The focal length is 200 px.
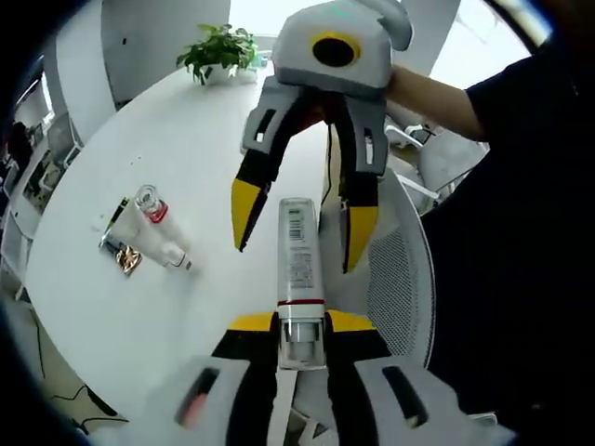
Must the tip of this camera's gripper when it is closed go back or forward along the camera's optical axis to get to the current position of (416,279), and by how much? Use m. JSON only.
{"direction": "forward", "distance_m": 0.104}

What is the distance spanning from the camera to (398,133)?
43.88 inches

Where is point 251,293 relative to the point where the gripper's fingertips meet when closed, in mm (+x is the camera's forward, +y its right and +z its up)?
(214, -89, -78)

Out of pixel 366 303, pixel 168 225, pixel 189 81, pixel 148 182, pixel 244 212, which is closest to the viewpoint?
pixel 244 212

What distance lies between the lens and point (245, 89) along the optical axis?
74.0 centimetres

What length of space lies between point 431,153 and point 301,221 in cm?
130.3

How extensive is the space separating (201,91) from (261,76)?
35.5 centimetres

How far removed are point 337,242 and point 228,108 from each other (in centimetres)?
64.6

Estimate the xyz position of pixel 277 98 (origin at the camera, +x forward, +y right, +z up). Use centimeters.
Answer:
(11.9, -1.7, 8.9)

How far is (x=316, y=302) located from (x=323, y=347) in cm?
2.8

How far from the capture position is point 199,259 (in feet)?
1.15

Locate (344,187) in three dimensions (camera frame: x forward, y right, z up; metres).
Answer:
(0.131, 0.030, 0.025)

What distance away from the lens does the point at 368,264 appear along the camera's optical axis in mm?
369

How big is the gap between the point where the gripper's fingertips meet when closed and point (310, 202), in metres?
0.07

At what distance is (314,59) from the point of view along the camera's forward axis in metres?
0.09

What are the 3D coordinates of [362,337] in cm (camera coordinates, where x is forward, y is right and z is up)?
(7.5, 2.7, -5.2)

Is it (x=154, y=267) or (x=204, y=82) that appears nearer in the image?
(x=154, y=267)

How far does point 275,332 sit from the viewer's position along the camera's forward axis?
0.296 feet

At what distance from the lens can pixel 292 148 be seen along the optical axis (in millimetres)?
551

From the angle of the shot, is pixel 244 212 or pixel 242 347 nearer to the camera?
pixel 242 347

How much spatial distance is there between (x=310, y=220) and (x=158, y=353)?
1.274 feet

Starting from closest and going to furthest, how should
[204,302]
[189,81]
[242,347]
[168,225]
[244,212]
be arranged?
[242,347]
[244,212]
[168,225]
[204,302]
[189,81]

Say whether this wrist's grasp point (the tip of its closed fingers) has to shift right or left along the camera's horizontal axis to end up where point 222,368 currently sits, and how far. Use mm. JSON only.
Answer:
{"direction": "left", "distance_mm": 25}

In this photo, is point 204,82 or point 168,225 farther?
point 204,82

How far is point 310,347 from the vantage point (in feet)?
0.30

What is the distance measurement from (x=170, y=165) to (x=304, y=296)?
545mm

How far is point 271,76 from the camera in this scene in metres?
0.12
